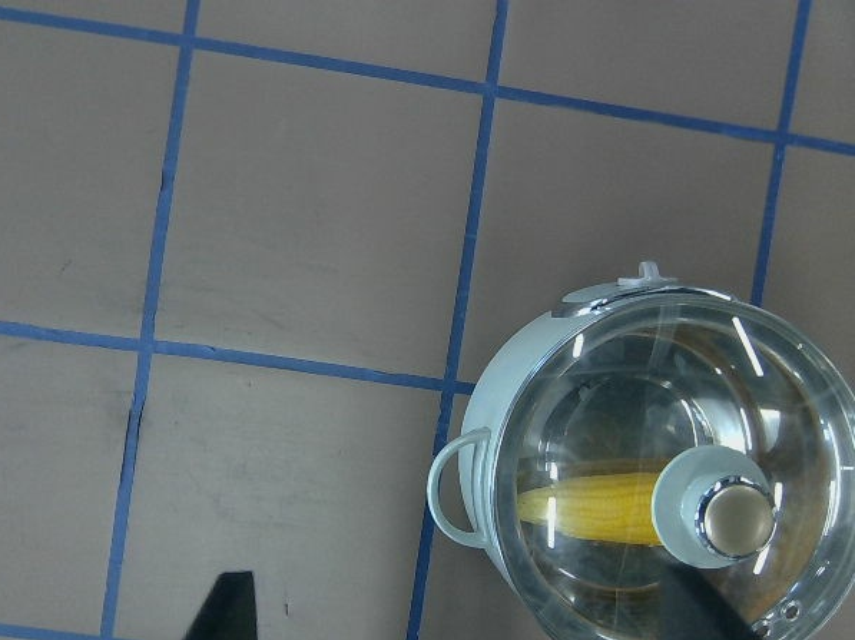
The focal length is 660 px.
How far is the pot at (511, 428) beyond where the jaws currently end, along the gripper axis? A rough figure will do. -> 24 cm or so.
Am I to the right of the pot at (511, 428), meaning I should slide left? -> no
